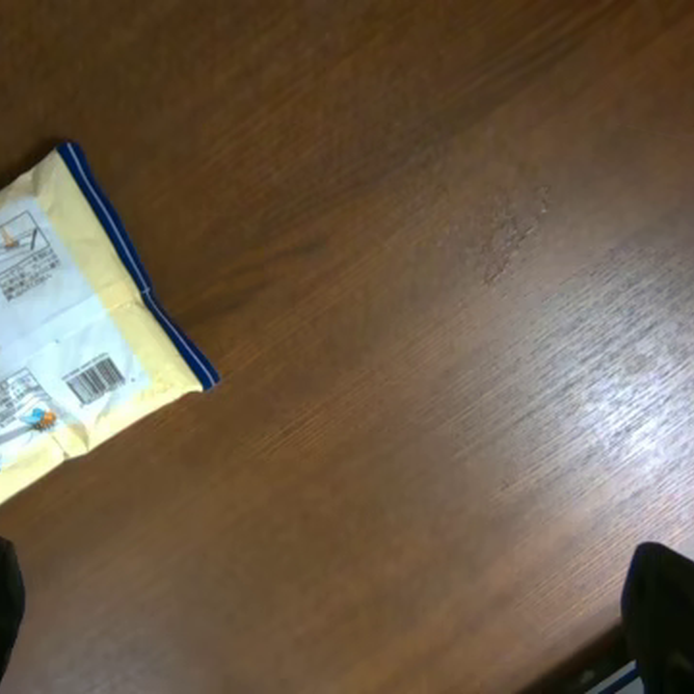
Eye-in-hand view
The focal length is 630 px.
Looking at the gripper, is the barcode off to its left or its right?
A) right
B) left

B) left

How far in front of the tool tip does the barcode sit along the gripper's pointing direction, ignoring sideways offset?
A) 121 mm
B) 202 mm
C) 338 mm
D) 567 mm

B) 202 mm

